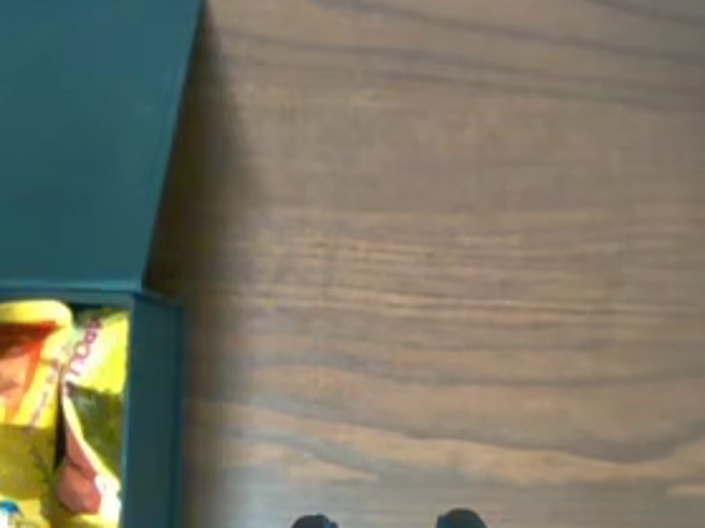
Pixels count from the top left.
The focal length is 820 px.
Which has more distance from the camera: the surface at (51, 175) or the surface at (296, 1)? surface at (296, 1)
dist the surface at (413, 327) to the surface at (205, 370)? Answer in m. 0.101
How long would a straight line from the surface at (107, 347) to the surface at (319, 82) be? Answer in m. 0.166
Say the depth of the surface at (205, 370). Answer in m. 0.394
From this vantage point, how far off is the surface at (334, 402)? Answer in m. 0.392
How far are the surface at (51, 175) and the surface at (296, 1) from each other? Answer in m. 0.155
How far away does the surface at (319, 82) sit from the point where this was shot? Answer in m. 0.413
Could you check if the surface at (107, 347) is closer to the camera than 0.9 metres? yes
